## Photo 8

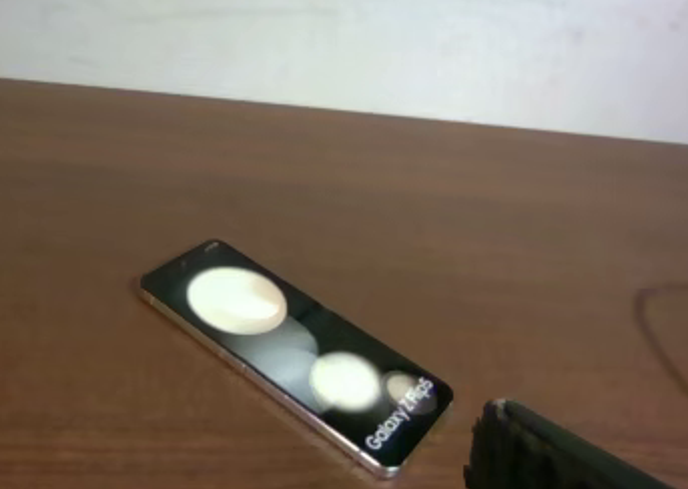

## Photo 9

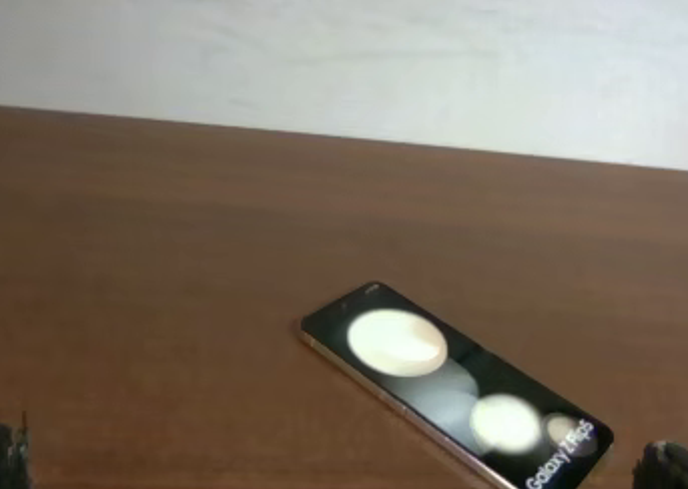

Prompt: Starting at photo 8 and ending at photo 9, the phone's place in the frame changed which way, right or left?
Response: Right.

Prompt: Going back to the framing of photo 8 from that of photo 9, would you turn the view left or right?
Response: Right.

